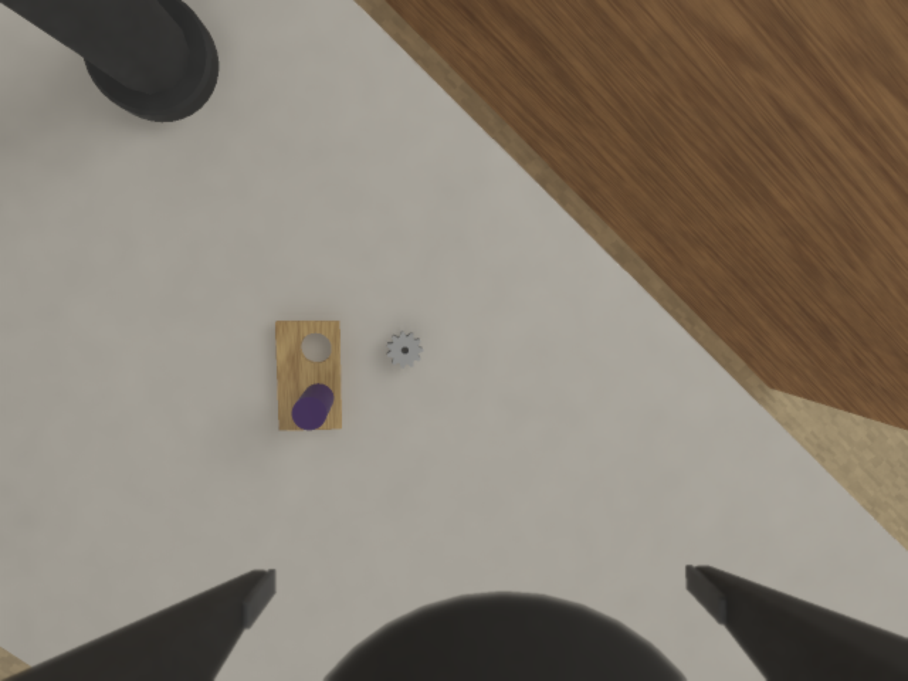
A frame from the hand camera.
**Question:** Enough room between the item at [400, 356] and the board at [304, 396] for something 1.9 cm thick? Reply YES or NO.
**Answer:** YES.

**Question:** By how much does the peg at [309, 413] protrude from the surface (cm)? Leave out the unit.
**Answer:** 5.0

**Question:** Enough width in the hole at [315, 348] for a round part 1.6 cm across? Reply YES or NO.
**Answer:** YES.

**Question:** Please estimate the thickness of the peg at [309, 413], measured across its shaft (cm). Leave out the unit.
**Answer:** 2.5

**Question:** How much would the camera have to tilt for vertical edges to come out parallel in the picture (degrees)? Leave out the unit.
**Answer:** 80

